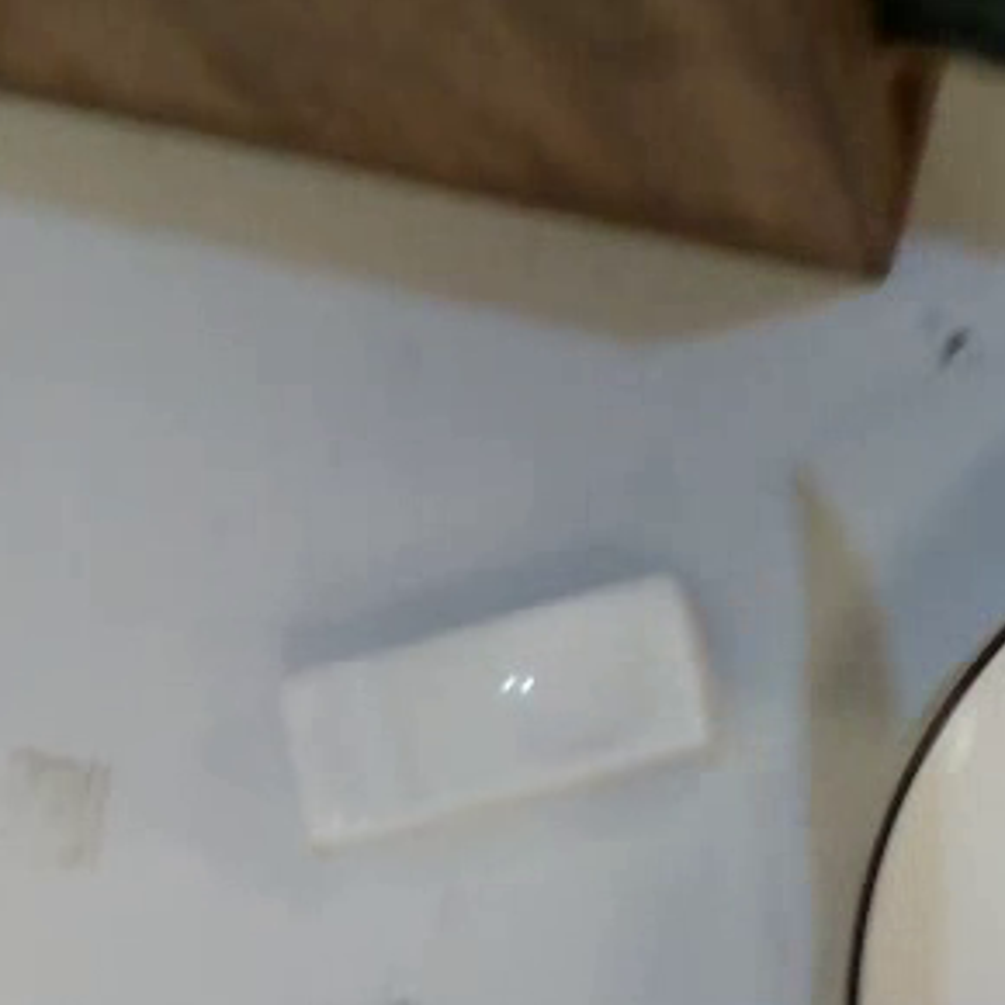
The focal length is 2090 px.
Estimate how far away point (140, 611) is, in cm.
38.6
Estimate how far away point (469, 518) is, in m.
0.379
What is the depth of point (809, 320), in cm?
37.2
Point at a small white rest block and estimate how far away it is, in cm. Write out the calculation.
Position in the image: (559, 694)
Edge pixels: (297, 764), (703, 657)
Apparent span = sqrt((703 - 297)^2 + (764 - 657)^2) = 420 px
True span ≈ 7.3 cm
Depth = focal length * true span / apparent span = 2090 * 7.3 / 420 = 36.3 cm
